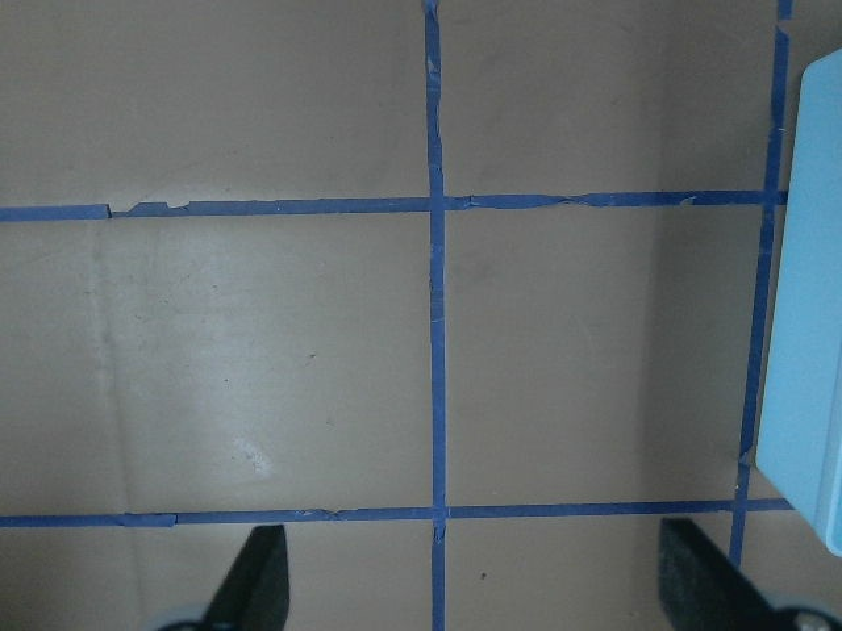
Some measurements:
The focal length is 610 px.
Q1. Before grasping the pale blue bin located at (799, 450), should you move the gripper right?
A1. Yes.

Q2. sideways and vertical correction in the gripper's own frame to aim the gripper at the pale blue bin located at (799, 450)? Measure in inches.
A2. Right: 9.6 inches / down: 2.4 inches.

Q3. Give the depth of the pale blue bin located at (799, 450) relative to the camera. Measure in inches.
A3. 16.3 inches.

